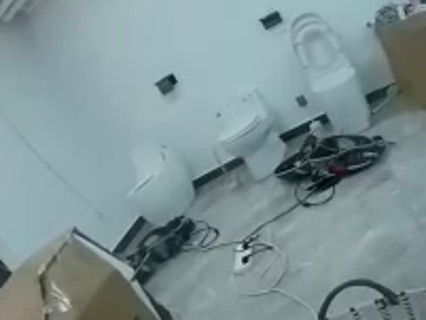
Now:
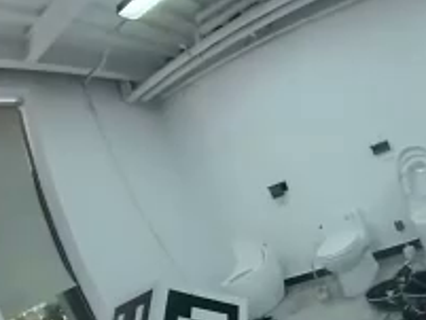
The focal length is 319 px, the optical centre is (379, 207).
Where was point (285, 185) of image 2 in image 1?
[173, 78]
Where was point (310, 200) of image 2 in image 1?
[203, 88]
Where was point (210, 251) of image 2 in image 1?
[109, 168]
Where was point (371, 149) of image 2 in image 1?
[261, 22]
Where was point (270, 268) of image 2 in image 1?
[173, 169]
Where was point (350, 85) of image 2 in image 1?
out of view
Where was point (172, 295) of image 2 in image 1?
moved
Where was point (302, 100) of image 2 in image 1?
out of view
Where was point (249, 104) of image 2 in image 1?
out of view
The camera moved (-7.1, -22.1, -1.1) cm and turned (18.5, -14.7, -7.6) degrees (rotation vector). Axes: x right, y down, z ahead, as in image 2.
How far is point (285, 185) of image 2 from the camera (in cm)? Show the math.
In image 1: (173, 78)
Lens distortion: too large to triangulate
Depth ≈ 310.6 cm
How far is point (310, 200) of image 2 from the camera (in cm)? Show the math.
In image 1: (203, 88)
Lens distortion: too large to triangulate
Depth ≈ 312.7 cm
